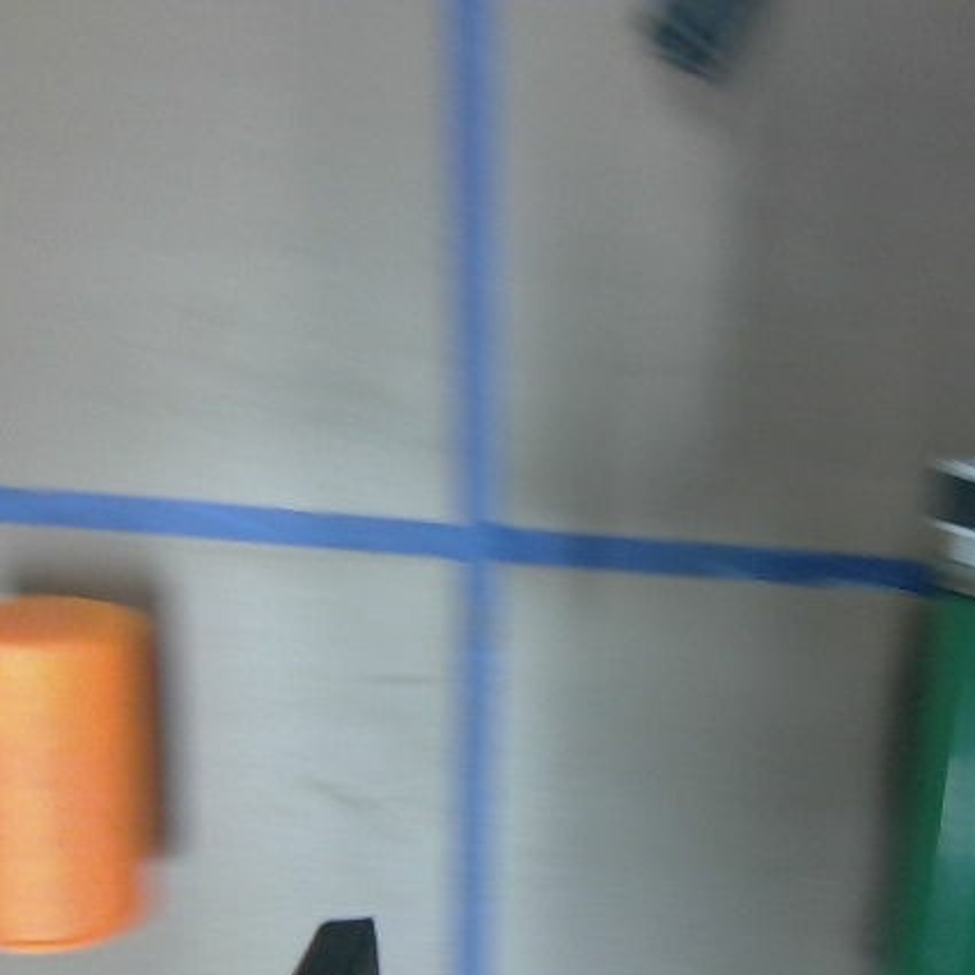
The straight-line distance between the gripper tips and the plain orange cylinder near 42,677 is 180 mm.
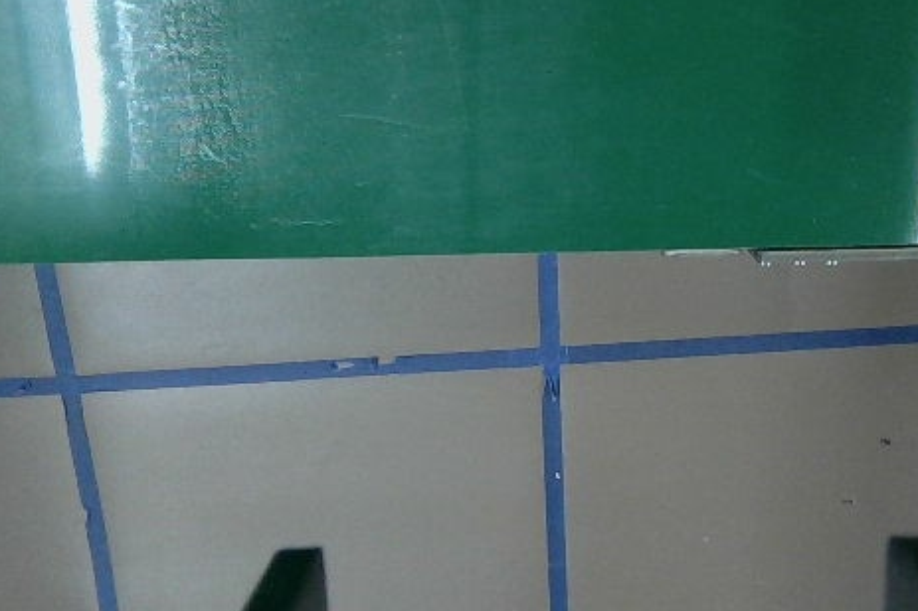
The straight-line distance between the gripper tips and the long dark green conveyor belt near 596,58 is 239 mm.
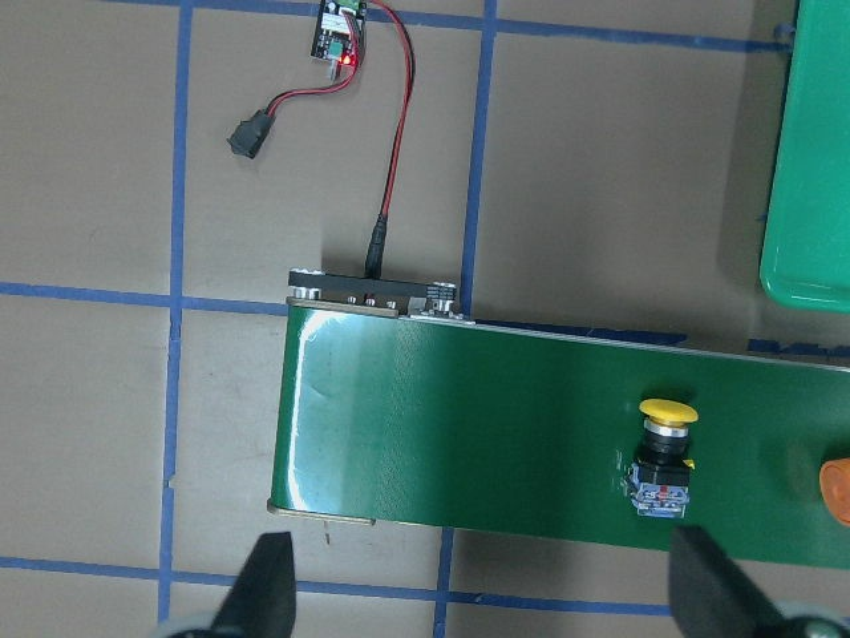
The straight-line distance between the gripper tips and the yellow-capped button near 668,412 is 309 mm.
